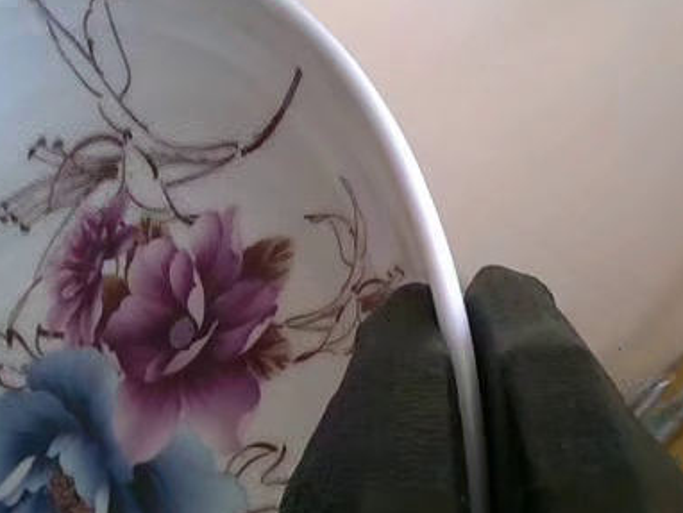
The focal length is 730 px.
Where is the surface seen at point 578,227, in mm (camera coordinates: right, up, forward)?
(177, 22, 531)

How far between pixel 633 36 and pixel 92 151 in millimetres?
429

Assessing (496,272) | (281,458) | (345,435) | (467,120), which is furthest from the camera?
(467,120)

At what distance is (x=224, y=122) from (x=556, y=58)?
406 mm

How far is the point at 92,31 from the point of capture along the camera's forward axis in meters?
0.15

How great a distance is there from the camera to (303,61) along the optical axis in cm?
11.5

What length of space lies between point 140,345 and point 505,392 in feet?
0.30

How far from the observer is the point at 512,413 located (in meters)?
0.07

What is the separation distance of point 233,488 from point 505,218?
436 millimetres

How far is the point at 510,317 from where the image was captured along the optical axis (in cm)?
7.6

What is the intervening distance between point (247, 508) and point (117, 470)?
2.9cm

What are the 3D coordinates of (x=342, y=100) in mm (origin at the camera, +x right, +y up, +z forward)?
(0, 23, 107)

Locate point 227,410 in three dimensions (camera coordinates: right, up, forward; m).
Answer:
(-0.019, -0.026, 0.126)

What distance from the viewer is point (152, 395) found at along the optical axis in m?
0.14

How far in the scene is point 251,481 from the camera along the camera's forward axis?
12.1 cm

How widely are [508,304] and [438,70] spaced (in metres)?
0.44

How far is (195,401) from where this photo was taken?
13.0 cm

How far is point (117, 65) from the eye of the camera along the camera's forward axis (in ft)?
0.50

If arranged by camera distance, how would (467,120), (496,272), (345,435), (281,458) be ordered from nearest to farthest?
1. (345,435)
2. (496,272)
3. (281,458)
4. (467,120)

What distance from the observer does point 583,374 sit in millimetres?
67

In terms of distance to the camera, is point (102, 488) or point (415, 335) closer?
point (415, 335)

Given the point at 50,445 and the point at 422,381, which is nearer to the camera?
the point at 422,381

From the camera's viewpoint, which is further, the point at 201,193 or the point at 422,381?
the point at 201,193
